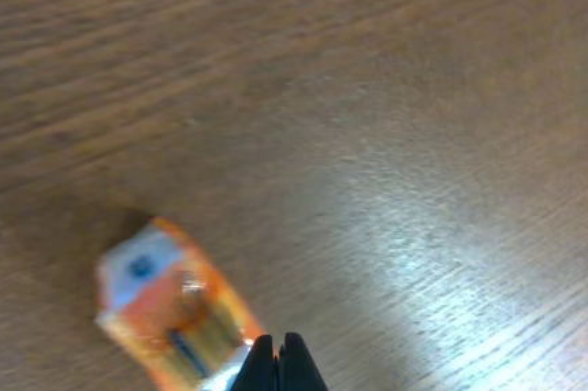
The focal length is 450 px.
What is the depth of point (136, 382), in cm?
14.7
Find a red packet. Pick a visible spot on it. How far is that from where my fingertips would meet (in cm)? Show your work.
Where the fingertips would meet: pixel (278, 357), depth ≈ 9.5 cm
Red packet: pixel (177, 316), depth ≈ 9.6 cm
Ahead = object depth - fingertip depth = 9.6 - 9.5 = 0.1 cm
Right of the fingertips ≈ -2.2 cm
Down from the fingertips ≈ -0.9 cm
Straight-line distance = √(ahead² + right² + down²) = √(0.1² + (-2.2)² + (-0.9)²) = 2.4 cm
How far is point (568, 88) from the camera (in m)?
0.210
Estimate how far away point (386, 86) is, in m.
0.172
